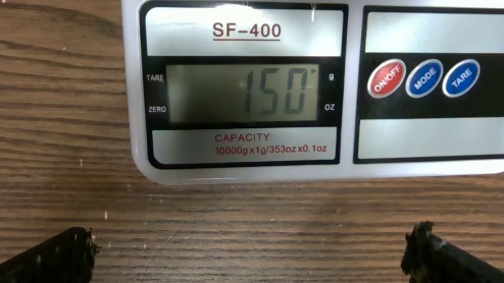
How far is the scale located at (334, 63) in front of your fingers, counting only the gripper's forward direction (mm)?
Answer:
~42mm
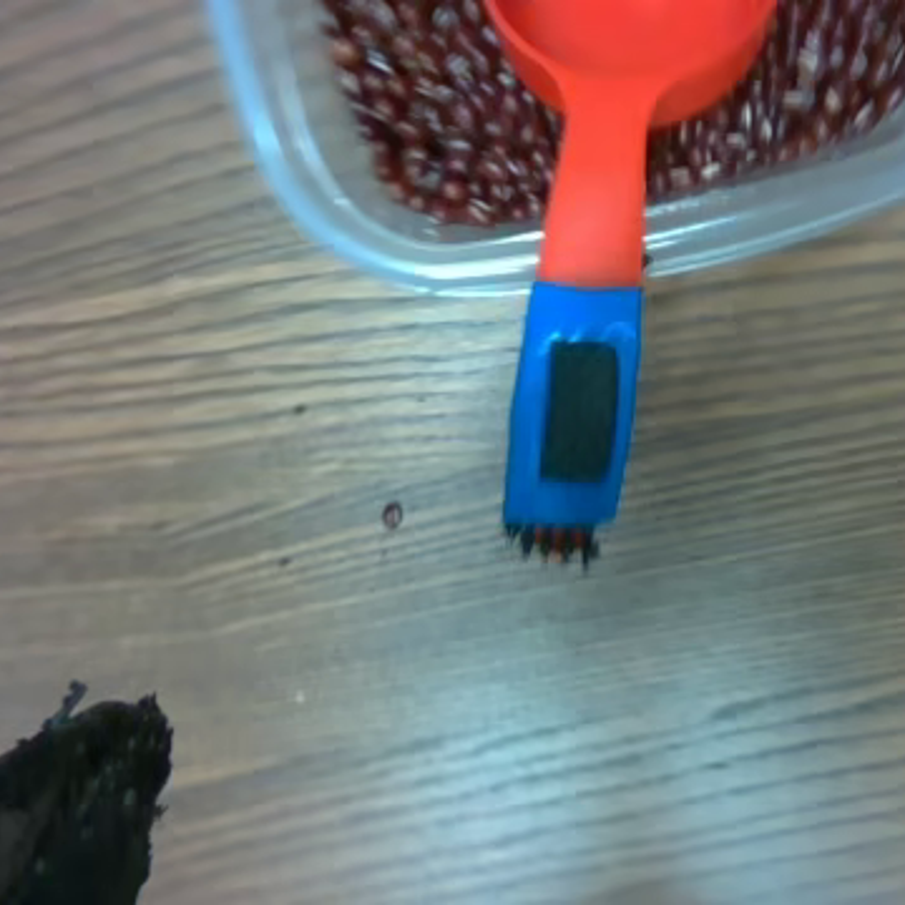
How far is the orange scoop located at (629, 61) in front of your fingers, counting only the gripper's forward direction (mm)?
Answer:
~116mm
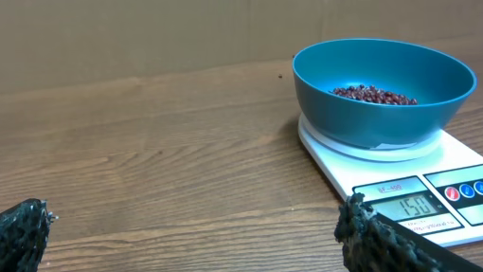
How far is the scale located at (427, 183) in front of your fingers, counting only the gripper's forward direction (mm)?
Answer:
~156mm
